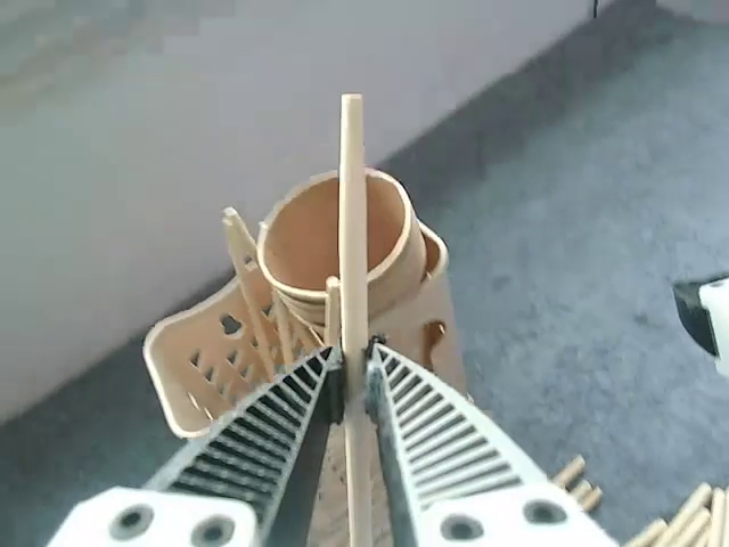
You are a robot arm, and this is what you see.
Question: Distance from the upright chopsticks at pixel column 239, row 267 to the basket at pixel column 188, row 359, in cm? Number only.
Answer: 6.0

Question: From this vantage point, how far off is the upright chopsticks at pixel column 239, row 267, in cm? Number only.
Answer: 27.0

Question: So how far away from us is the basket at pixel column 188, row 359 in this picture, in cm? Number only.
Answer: 28.2

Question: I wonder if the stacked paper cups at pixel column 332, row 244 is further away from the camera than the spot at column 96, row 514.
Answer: yes

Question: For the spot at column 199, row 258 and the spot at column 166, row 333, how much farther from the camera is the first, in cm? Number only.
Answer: 22.6

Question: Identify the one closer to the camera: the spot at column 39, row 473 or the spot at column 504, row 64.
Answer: spot at column 39, row 473

